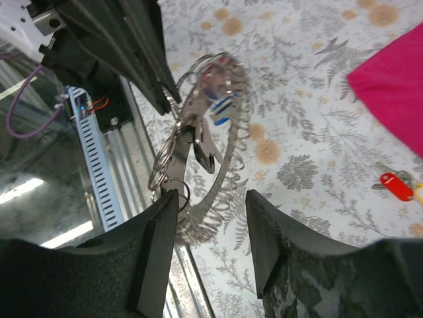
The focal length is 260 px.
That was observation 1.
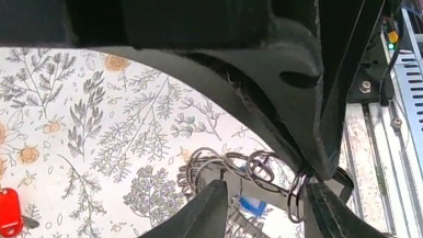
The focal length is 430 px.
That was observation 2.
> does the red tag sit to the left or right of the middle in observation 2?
Left.
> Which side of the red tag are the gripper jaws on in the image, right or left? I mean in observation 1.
Left.
